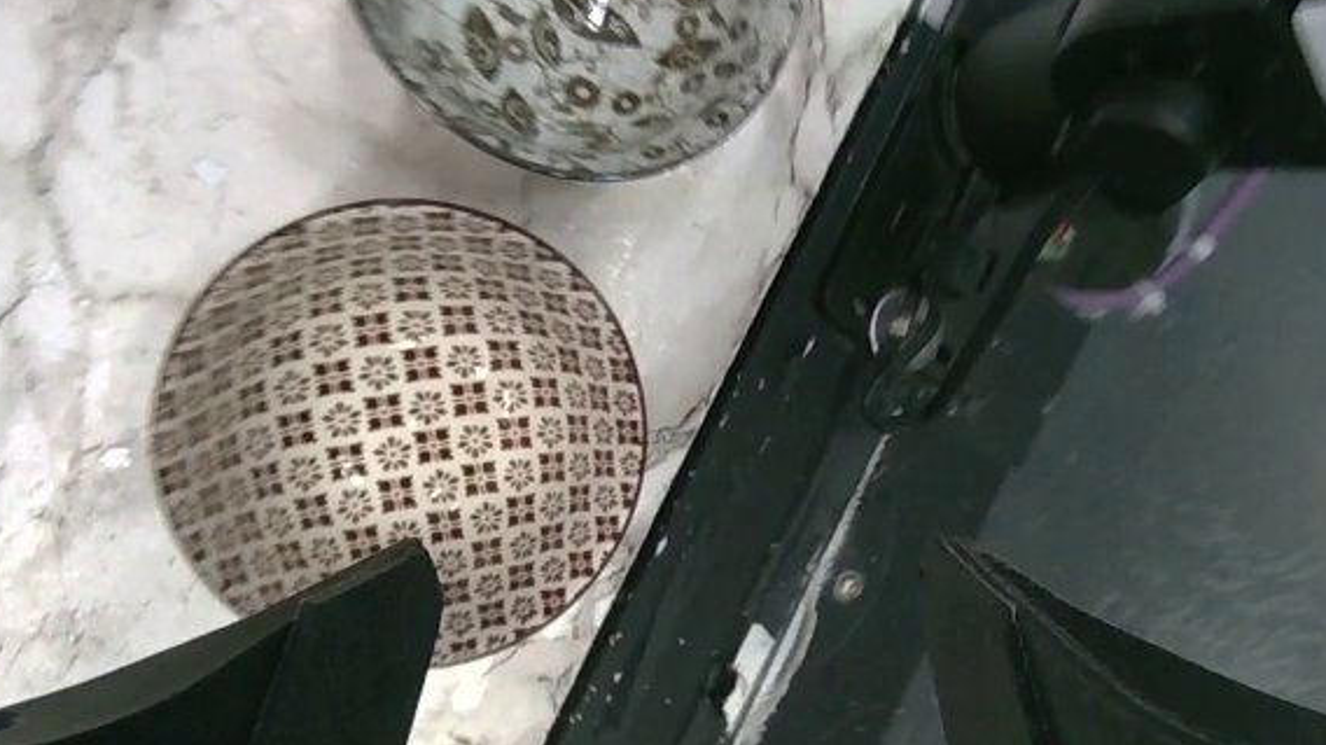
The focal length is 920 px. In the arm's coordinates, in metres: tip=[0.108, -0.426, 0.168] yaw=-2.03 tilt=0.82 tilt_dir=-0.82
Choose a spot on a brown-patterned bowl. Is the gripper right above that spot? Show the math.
Brown-patterned bowl: pixel (327, 379)
Where the gripper would land: (569, 478)
Offset right in the image ≈ -0.054 m
Offset up in the image ≈ 0.027 m
Image right, in the arm's axes = (cos(yaw), sin(yaw)) = (cos(-2.03), sin(-2.03)) = (-0.443, -0.896)
Image up, in the arm's axes = (-sin(yaw), cos(yaw)) = (0.896, -0.443)
Move = offset right · image right + offset up · image up = -0.054 · (-0.443, -0.896) + 0.027 · (0.896, -0.443) = (0.048, 0.036) m
New position = tip + move = (0.108, -0.426) + (0.048, 0.036) = (0.156, -0.390) m
Distance to move = √(0.048² + 0.036²) = 0.060 m
Lined up (within 0.02 m)? 0.060 ≥ 0.02, so no
